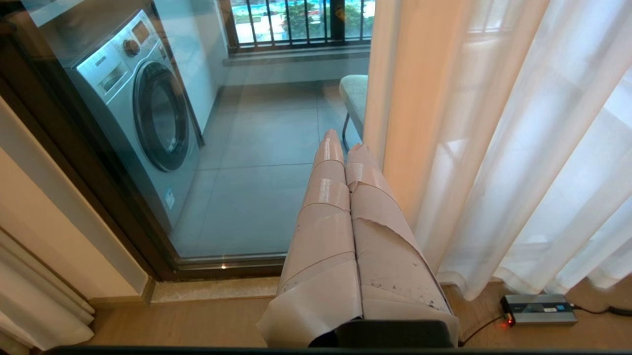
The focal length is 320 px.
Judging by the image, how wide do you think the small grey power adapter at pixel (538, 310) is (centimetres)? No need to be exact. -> Roughly 10cm
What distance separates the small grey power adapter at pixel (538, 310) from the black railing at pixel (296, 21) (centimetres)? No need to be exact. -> Roughly 127cm
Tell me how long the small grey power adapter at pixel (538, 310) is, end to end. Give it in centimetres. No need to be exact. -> Roughly 24cm
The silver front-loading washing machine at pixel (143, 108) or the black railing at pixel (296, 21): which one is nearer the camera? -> The black railing
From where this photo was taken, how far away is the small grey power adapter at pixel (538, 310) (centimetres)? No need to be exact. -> Roughly 116cm
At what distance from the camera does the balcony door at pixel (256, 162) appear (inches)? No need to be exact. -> Roughly 37in
